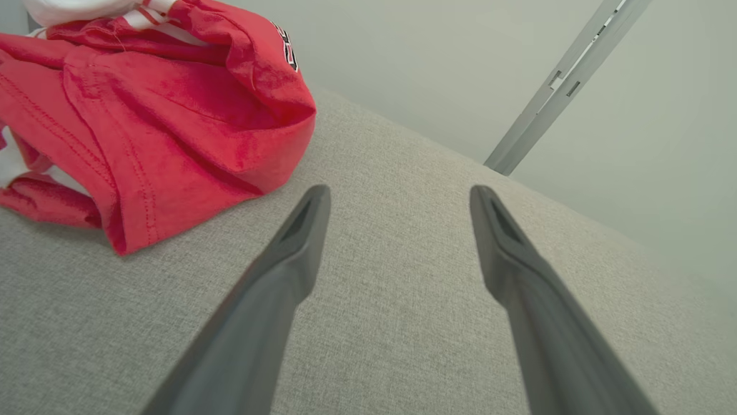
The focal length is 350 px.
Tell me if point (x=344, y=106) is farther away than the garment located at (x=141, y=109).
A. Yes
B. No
A. Yes

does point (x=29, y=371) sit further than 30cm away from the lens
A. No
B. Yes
A. No

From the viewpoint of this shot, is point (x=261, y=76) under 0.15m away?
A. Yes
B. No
B. No

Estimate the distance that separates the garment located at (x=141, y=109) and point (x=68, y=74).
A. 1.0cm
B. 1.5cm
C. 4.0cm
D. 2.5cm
C. 4.0cm

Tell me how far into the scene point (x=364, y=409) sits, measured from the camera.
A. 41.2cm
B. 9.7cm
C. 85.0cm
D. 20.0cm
D. 20.0cm

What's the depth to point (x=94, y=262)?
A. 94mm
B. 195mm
B. 195mm

